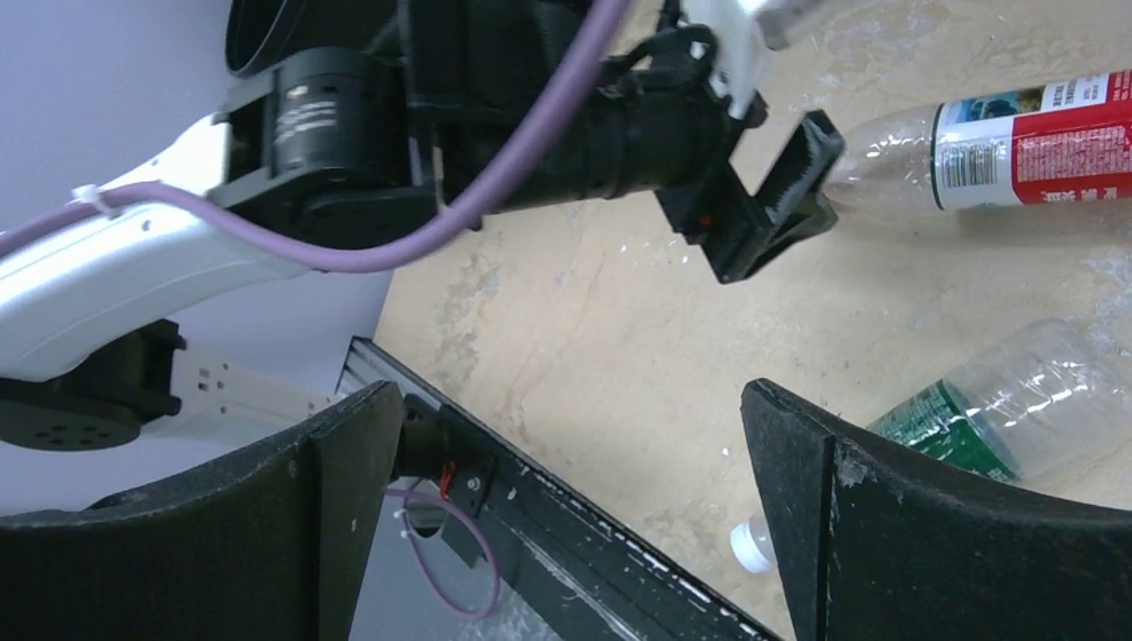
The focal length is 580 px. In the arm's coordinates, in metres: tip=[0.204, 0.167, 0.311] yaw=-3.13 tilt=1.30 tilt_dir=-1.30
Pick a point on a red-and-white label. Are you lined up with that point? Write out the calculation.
Red-and-white label: pixel (1031, 143)
Where the gripper would land if it went straight down: (906, 454)
Error right in the picture ~ 0.099 m
Error up in the picture ~ 0.145 m
Picture right, in the arm's axes = (cos(yaw), sin(yaw)) = (cos(-3.13), sin(-3.13)) = (-1.000, -0.012)
Picture up, in the arm's axes = (-sin(yaw), cos(yaw)) = (0.012, -1.000)
Move = error right * picture right + error up * picture up = 0.099 * (-1.000, -0.012) + 0.145 * (0.012, -1.000) = (-0.097, -0.146) m
New position = tip + move = (0.204, 0.167) + (-0.097, -0.146) = (0.107, 0.021) m
Distance to move = sqrt((-0.097)**2 + (-0.146)**2) = 0.175 m
Lined up (within 0.02 m)? 0.175 >= 0.02, so no
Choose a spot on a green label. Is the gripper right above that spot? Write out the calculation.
Green label: pixel (925, 423)
Where the gripper would land if it went straight down: (906, 454)
Error right in the picture ~ 0.027 m
Error up in the picture ~ 0.011 m
Picture right, in the arm's axes = (cos(yaw), sin(yaw)) = (cos(-3.13), sin(-3.13)) = (-1.000, -0.012)
Picture up, in the arm's axes = (-sin(yaw), cos(yaw)) = (0.012, -1.000)
Move = error right * picture right + error up * picture up = 0.027 * (-1.000, -0.012) + 0.011 * (0.012, -1.000) = (-0.027, -0.011) m
New position = tip + move = (0.204, 0.167) + (-0.027, -0.011) = (0.177, 0.156) m
Distance to move = sqrt((-0.027)**2 + (-0.011)**2) = 0.029 m
Lined up (within 0.02 m)? 0.029 >= 0.02, so no
